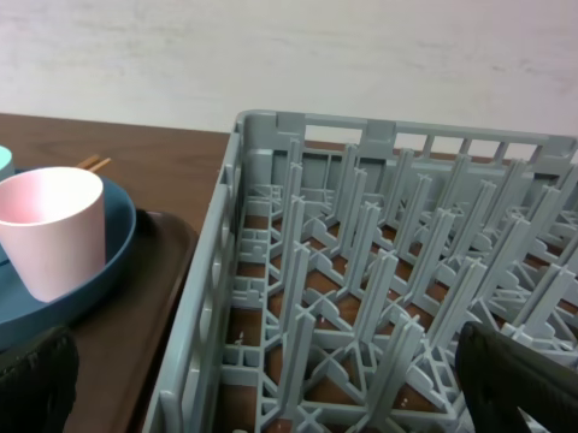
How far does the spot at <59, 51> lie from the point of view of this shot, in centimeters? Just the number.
53.2
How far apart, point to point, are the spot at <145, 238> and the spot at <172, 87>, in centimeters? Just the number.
29.5
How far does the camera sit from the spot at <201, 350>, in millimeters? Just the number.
181
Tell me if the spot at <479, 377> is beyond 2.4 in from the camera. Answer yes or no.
Yes
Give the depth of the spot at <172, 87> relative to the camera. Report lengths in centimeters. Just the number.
56.3
